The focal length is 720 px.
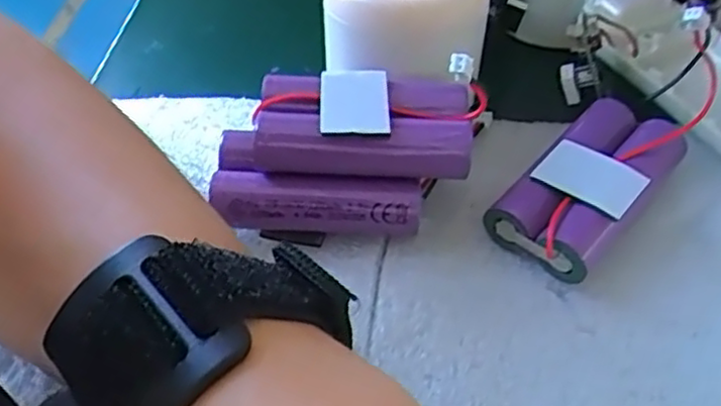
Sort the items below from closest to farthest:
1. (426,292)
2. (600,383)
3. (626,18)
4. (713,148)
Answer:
1. (600,383)
2. (426,292)
3. (713,148)
4. (626,18)

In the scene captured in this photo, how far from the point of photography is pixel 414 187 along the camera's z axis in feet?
0.74

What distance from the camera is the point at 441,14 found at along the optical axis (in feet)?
0.77

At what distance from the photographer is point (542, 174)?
225 millimetres

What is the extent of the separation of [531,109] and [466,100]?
0.168 feet

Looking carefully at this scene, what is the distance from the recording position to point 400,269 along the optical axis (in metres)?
0.23

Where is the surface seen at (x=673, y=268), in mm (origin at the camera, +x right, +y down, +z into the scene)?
(97, 20, 224)

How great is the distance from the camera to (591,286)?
0.721 ft

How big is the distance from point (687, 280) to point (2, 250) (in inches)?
7.54

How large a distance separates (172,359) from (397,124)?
114mm

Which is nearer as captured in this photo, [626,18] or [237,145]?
[237,145]

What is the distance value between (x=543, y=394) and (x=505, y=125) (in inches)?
4.34

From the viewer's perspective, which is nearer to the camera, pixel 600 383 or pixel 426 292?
pixel 600 383

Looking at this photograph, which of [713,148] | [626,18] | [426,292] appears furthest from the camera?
[626,18]

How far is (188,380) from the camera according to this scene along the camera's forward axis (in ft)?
0.42

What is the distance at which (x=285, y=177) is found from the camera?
223 mm

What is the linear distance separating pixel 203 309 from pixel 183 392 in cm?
1.5

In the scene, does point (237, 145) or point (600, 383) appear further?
point (237, 145)

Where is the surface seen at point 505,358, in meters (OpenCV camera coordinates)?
(0.041, 0.044, 0.205)

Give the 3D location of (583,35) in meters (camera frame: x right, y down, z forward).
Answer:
(0.078, -0.059, 0.253)

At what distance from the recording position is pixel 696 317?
21.2cm

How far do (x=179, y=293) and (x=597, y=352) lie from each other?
127 millimetres

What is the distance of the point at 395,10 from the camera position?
0.23 m
